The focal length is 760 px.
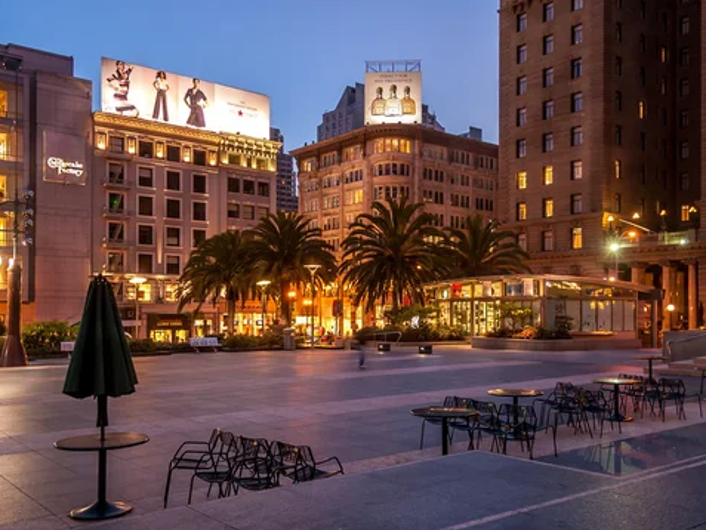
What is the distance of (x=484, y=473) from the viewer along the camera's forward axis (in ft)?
32.6

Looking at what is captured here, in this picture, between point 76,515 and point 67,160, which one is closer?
point 76,515

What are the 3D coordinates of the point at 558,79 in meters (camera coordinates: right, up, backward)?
(19.55, 17.64, -71.17)

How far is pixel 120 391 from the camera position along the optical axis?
8787 millimetres

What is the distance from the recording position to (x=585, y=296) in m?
49.9

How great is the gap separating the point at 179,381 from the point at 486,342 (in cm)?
2312

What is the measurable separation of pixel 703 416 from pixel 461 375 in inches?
440

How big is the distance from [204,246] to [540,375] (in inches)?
1337

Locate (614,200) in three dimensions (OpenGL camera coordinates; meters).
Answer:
(24.11, 5.92, -68.91)

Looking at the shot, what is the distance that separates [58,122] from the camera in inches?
2668

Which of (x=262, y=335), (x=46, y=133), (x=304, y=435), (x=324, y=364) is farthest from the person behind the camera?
(x=46, y=133)

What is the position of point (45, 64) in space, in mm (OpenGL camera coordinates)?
(-27471, 17921, -68554)

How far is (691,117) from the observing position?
74.9 meters

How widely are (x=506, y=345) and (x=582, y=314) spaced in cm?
990

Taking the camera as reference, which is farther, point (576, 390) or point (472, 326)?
point (472, 326)

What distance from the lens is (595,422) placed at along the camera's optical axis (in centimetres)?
1537

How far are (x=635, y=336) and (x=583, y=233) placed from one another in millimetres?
18164

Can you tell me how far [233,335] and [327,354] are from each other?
7.83 metres

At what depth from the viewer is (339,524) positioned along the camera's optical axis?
25.2 ft

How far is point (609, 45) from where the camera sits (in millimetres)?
68302

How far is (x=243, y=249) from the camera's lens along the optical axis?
5217 centimetres

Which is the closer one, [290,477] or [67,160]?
[290,477]

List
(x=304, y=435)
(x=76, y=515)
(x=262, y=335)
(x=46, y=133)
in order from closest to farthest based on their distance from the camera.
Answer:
(x=76, y=515) < (x=304, y=435) < (x=262, y=335) < (x=46, y=133)
